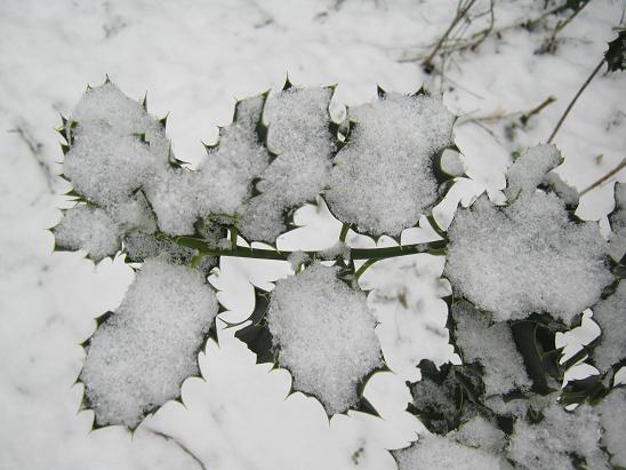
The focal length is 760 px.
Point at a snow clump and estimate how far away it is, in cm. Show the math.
Position in the image: (527, 252)
Endpoints: (451, 226), (609, 281)
Span in the image = sqrt((609 - 451)^2 + (281 - 226)^2) = 167 px
Physical span ≈ 5.7 cm
Distance = focal length * physical span / span in the image = 760 * 5.7 / 167 = 25.9 cm
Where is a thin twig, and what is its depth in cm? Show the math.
Position in the image: (321, 256)
Endpoints: (157, 236), (442, 252)
Span in the image = sqrt((442 - 157)^2 + (252 - 236)^2) = 285 px
Physical span ≈ 10.5 cm
Distance = focal length * physical span / span in the image = 760 * 10.5 / 285 = 28.0 cm
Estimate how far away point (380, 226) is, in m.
0.270
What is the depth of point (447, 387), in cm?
33.0
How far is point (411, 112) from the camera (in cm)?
27.8
